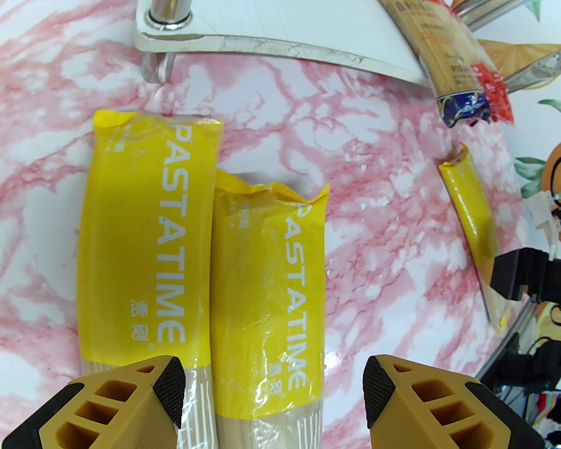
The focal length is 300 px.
**Question:** Lateral offset, tool tip to the chrome shelf leg at [157, 65]? Round it.
**Answer:** 7 centimeters left

**Question:** I want to know how far the chrome shelf leg at [157, 65] is from the camera. Round it.
**Answer:** about 17 centimeters

**Question:** Need the vertical delta between the gripper's pointing axis and the chrome shelf leg at [157, 65] in tool coordinates. Round it.
**Answer:** 10 centimeters up

